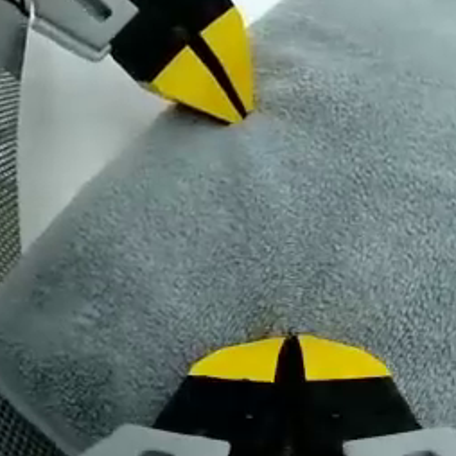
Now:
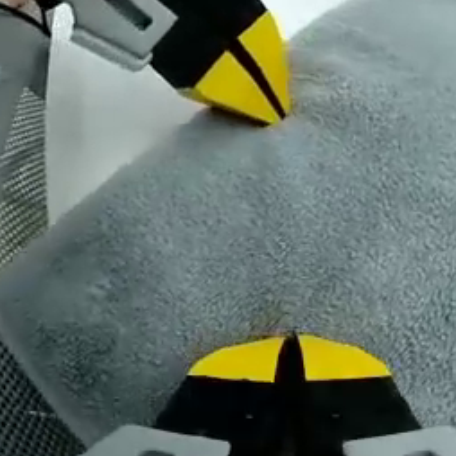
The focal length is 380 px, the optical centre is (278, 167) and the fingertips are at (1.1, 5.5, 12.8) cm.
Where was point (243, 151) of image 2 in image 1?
[211, 155]
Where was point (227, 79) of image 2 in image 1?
[186, 75]
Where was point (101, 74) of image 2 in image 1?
[67, 62]
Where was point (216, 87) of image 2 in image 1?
[175, 83]
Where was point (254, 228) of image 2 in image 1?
[234, 234]
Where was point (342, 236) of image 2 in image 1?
[323, 231]
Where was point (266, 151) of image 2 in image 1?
[235, 152]
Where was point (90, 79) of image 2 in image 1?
[60, 66]
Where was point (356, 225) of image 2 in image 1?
[336, 218]
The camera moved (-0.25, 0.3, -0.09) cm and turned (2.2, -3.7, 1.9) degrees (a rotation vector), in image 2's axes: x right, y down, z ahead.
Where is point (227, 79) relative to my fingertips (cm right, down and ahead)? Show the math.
Match in image 1: (186, 75)
Lens distortion: too large to triangulate
Depth by eye ≈ 14.8 cm
Right of the camera = (x - centre x) * depth / focal length = (227 - 278) * 14.8 / 380 = -2.0 cm
Down from the camera = (y - centre y) * depth / focal length = (79 - 167) * 14.8 / 380 = -3.4 cm
Offset = (right, down, depth) - fingertips = (-2.0, -3.4, 14.8) - (1.1, 5.5, 12.8) = (-3.1, -8.9, 2.0) cm
Would the fingertips close on that exact spot? no
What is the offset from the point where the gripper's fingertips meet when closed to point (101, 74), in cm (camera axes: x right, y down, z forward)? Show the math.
Match in image 1: (67, 62)
Lens distortion: too large to triangulate
Depth by eye ≈ 21.0 cm
Right of the camera ≈ -10.8 cm
Down from the camera ≈ -5.7 cm
Offset = (right, down, depth) - fingertips = (-10.8, -5.7, 21.0) - (1.1, 5.5, 12.8) = (-11.9, -11.2, 8.2) cm
Would the fingertips close on that exact spot? no
